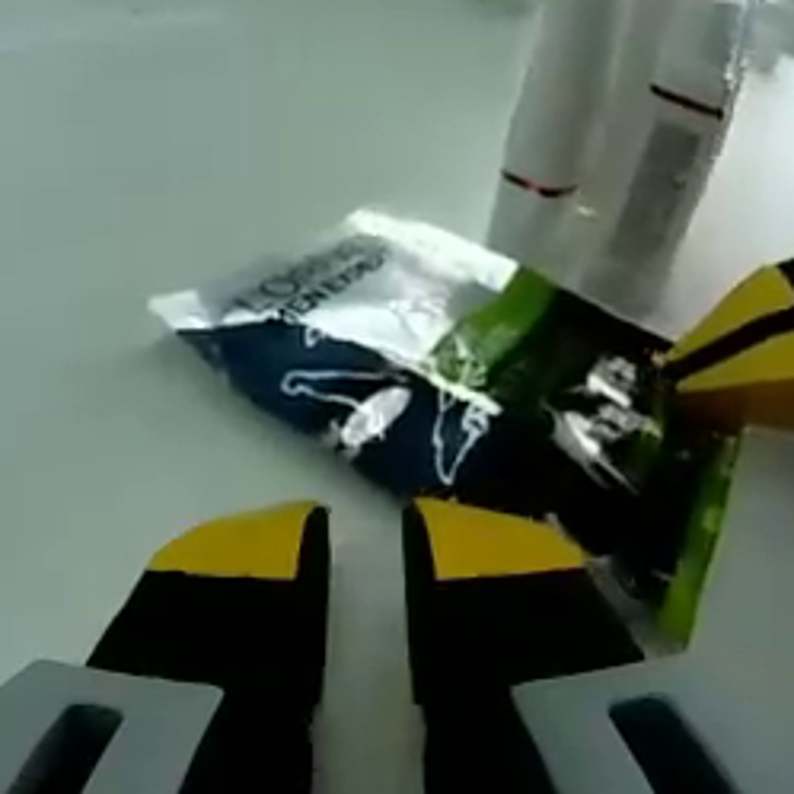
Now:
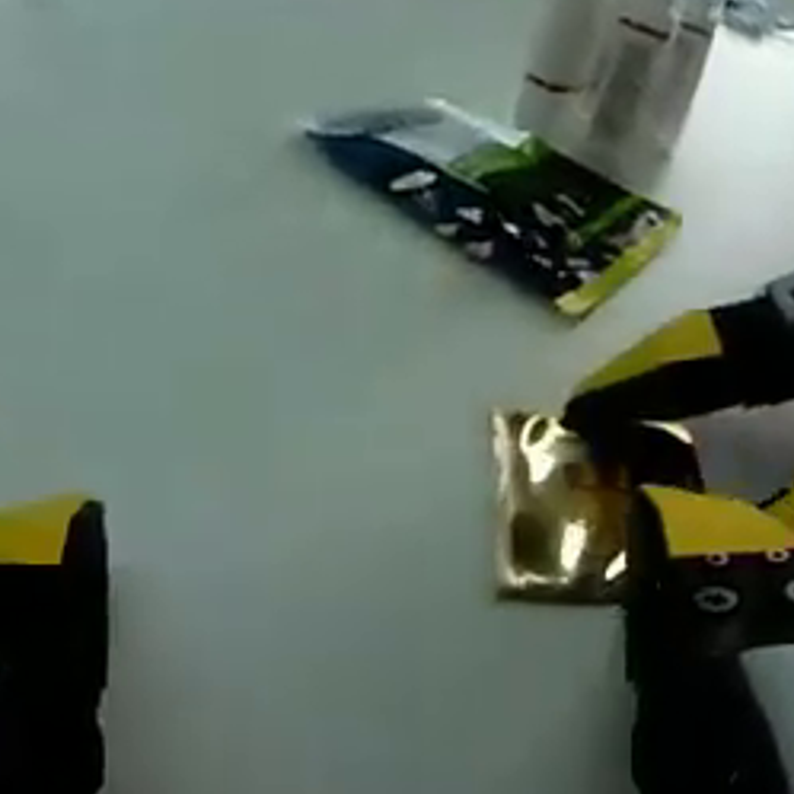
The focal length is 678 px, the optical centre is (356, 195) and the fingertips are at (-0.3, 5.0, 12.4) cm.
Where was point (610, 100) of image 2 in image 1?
[637, 205]
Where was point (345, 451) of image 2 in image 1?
out of view
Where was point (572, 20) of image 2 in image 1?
[573, 94]
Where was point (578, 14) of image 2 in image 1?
[582, 83]
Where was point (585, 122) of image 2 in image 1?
[596, 237]
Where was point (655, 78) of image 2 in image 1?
[697, 166]
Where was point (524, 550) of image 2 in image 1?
out of view
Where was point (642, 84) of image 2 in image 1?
[684, 179]
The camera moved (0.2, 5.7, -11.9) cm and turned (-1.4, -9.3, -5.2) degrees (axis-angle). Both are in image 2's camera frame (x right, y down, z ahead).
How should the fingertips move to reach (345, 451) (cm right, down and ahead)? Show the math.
Match in image 1: out of view, so can't triangulate
Depth ≈ 16.2 cm
Right of the camera ≈ -0.3 cm
Down from the camera ≈ 6.4 cm
From the fingertips = (right, down, depth) - fingertips = (-0.3, 6.4, 16.2) - (-0.3, 5.0, 12.4) = (0.0, 1.4, 3.8) cm
Between the fingers? no
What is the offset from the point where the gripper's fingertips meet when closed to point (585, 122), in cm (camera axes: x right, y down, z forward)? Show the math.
Match in image 1: (596, 237)
Lens distortion: small
With the camera's turn undone = (596, 237) rotated by (1.4, 9.3, 5.2) degrees = (723, 251)
Disparity in x = 723 - 585 = 138 px
Pixels from centre = 723 - 356 = 367 px
Depth = (focal length × move right - pixels from centre × move ahead) / disparity = (678 × 0.2 - 367 × (-11.9)) / 138 = (135.6 - (-4367.3)) / 138 = 4502.9 / 138 = 32.6 cm
Right of the camera ≈ 11.5 cm
Down from the camera ≈ -3.7 cm
From the fingertips = (right, down, depth) - fingertips = (11.5, -3.7, 32.6) - (-0.3, 5.0, 12.4) = (11.8, -8.7, 20.2) cm
Between the fingers? no
